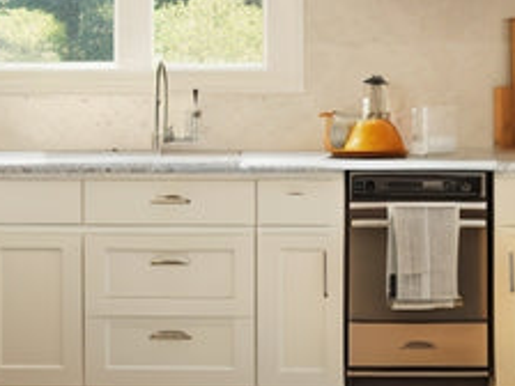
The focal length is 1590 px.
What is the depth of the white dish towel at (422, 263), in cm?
512.9
